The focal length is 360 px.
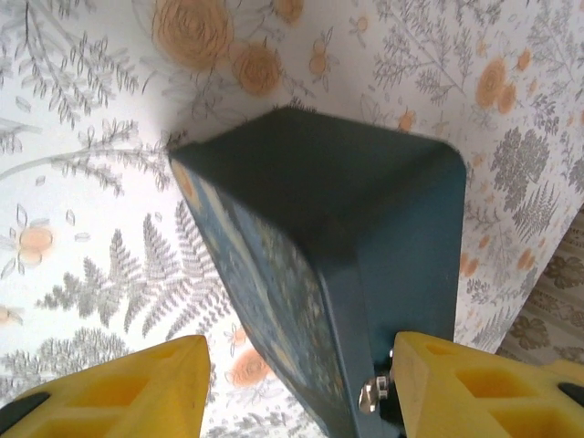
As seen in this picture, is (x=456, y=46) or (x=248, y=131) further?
(x=456, y=46)

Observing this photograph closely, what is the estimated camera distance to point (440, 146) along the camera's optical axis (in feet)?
0.43

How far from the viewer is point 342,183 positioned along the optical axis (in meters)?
0.12

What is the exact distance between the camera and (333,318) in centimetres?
11.1

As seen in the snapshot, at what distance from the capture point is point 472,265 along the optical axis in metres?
0.47

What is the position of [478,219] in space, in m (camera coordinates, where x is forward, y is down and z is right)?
(0.433, 0.000, 0.225)

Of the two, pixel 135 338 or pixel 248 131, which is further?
pixel 135 338

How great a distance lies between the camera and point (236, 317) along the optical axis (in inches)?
10.49

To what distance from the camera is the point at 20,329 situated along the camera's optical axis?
0.599ft

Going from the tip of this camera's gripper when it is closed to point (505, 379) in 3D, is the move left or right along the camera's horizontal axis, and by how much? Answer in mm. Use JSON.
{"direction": "right", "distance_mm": 37}

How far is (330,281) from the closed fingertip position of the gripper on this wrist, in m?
0.02

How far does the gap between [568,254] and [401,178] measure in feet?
2.53

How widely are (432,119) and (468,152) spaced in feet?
0.26

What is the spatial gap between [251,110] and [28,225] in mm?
128

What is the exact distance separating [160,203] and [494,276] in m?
0.52

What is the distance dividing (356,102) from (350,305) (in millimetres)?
180

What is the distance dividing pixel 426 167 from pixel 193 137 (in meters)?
0.13

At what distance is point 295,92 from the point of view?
22.2 cm

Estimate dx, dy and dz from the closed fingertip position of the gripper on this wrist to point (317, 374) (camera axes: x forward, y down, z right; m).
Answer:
(0.061, 0.034, 0.008)

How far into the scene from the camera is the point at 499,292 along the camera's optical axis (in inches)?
22.77

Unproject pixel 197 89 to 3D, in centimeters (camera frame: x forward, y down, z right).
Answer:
(18.7, -6.9, -5.2)

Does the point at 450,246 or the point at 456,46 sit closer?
the point at 450,246

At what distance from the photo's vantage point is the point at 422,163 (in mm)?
125

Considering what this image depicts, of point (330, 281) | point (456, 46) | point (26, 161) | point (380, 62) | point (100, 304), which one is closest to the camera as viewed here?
point (330, 281)

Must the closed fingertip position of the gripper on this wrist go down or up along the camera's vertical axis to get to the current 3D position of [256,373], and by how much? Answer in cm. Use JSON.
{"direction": "down", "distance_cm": 9.8}

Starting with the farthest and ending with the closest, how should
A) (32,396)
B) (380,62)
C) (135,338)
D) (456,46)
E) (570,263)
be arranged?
(570,263), (456,46), (380,62), (135,338), (32,396)

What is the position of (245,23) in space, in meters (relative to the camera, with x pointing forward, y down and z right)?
(0.189, -0.105, -0.026)
